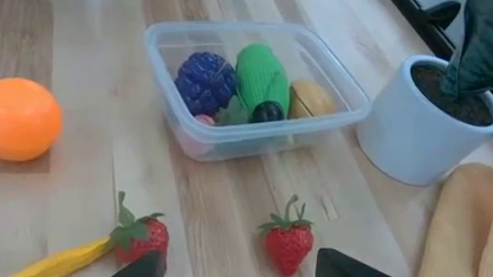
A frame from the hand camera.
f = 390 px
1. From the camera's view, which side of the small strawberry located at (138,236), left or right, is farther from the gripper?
left
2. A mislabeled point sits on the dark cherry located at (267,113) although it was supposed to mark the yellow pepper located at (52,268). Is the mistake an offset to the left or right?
right
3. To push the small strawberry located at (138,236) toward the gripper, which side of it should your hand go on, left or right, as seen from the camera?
left
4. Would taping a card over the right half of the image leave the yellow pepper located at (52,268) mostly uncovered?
yes
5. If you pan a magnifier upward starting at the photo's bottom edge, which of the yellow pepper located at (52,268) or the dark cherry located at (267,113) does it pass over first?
the yellow pepper
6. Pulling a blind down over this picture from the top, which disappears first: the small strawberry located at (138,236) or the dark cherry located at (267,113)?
the dark cherry
